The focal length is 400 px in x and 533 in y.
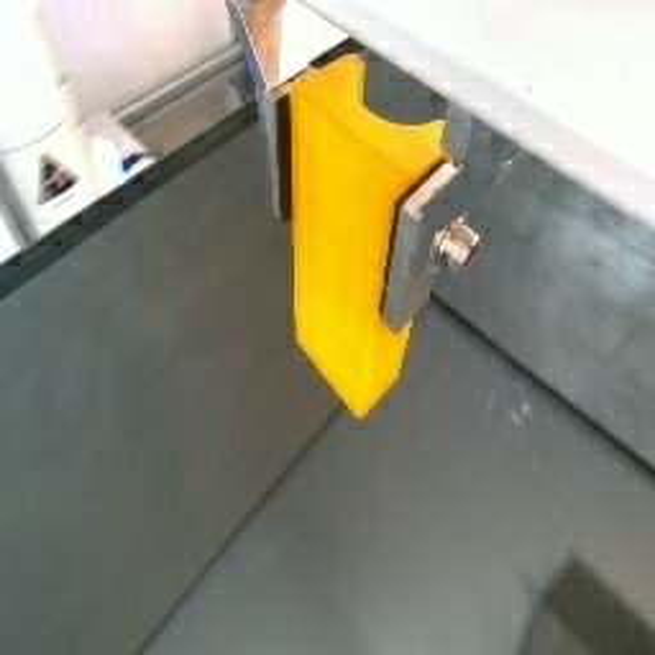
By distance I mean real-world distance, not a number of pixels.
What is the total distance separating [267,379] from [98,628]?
0.598ft

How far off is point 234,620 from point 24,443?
0.178 m

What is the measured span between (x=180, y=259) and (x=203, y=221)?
0.100 ft

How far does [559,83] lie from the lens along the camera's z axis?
0.222 feet

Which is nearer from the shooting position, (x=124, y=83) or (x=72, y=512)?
(x=72, y=512)

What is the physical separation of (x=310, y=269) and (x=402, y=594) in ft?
0.810

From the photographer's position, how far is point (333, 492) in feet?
1.180

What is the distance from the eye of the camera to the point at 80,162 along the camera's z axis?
15.92 inches

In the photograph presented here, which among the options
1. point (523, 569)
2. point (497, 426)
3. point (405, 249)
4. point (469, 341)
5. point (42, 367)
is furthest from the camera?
point (469, 341)

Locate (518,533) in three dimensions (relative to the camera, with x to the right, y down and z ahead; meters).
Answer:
(0.170, 0.131, 0.341)

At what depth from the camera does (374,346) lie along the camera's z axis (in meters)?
0.159

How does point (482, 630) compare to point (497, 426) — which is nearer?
point (482, 630)

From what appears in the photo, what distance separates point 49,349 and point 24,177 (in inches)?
7.13

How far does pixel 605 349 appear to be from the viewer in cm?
37.6

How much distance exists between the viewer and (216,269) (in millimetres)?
327

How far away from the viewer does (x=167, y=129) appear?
2.399 ft

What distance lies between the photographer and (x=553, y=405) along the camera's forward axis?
1.309 ft

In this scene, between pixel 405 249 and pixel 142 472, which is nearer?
pixel 405 249

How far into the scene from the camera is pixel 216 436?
1.072 ft

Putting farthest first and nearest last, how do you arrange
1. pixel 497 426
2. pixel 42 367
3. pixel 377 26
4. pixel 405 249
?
1. pixel 497 426
2. pixel 42 367
3. pixel 405 249
4. pixel 377 26

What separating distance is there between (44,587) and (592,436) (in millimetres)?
465

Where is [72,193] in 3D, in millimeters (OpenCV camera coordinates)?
(-250, -104, 402)

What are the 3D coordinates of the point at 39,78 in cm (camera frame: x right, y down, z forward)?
(-24.8, -16.8, 35.2)
